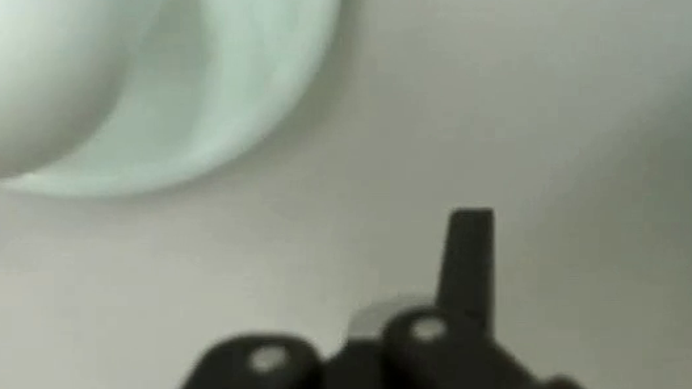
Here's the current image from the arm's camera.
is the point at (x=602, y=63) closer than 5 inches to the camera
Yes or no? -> No
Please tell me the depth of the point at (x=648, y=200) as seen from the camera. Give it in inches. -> 9 inches
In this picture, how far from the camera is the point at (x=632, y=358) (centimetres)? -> 25 centimetres
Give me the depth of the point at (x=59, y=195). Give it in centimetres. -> 20 centimetres
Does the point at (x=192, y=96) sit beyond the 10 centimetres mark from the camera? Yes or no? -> Yes
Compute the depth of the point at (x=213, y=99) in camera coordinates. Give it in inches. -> 7 inches
